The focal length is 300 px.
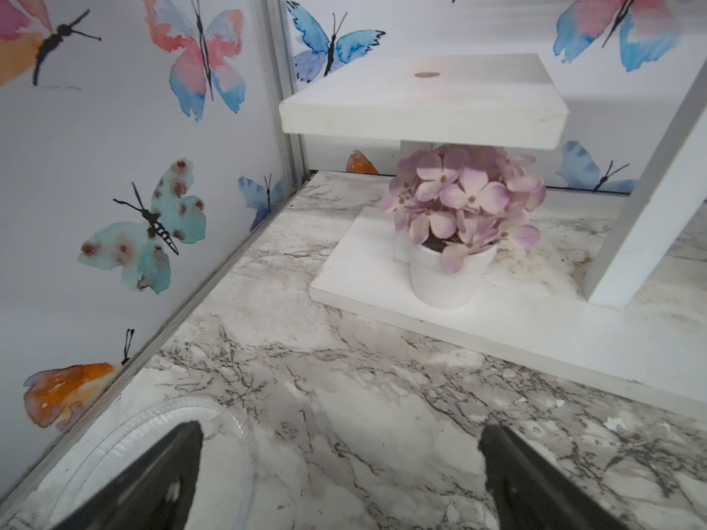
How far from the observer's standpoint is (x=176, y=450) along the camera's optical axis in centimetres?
8.0

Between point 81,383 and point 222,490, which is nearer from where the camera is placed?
point 222,490

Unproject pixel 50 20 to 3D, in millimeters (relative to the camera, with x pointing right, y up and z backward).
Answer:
(-221, 167, -209)

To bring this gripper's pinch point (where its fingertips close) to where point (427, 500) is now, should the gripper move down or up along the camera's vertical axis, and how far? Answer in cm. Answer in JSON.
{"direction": "down", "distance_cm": 7.4}

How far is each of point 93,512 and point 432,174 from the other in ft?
0.65

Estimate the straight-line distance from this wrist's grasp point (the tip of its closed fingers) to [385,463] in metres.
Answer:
0.11

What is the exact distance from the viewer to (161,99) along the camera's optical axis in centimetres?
29.6

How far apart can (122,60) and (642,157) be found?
0.59m

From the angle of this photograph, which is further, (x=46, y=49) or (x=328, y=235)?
(x=328, y=235)

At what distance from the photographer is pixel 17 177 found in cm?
20.3

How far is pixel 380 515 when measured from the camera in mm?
166

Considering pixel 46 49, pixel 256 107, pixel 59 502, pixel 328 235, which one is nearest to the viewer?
pixel 59 502

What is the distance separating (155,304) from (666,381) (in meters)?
0.44

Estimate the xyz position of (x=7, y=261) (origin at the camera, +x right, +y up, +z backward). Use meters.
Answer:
(-0.254, 0.003, -0.205)

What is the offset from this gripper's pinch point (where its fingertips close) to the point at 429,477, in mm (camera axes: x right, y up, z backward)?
(50, -67, -84)

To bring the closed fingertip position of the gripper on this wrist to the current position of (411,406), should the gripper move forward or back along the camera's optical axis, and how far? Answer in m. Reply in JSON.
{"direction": "forward", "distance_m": 0.115}

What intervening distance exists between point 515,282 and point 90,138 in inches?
15.09

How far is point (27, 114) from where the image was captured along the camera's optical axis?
0.20 metres

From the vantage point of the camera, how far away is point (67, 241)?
0.24 metres

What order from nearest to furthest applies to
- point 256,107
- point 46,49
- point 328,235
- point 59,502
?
point 59,502 < point 46,49 < point 328,235 < point 256,107

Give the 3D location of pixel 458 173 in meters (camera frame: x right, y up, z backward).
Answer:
(0.063, 0.052, -0.185)

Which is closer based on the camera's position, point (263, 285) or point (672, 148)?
point (672, 148)

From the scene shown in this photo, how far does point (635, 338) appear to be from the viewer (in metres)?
0.22

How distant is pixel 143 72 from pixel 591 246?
1.524ft

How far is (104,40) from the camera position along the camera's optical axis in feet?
0.79

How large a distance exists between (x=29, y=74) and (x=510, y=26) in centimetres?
45.9

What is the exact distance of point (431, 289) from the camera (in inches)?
9.46
